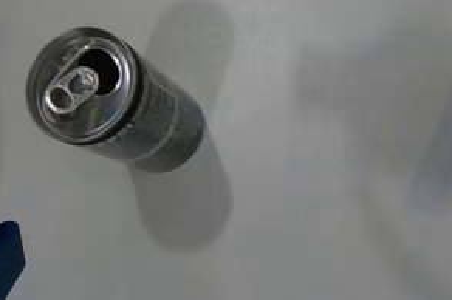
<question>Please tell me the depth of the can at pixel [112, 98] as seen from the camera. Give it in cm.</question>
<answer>roughly 26.4 centimeters</answer>
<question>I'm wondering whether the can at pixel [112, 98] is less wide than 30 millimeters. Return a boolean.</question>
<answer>false</answer>
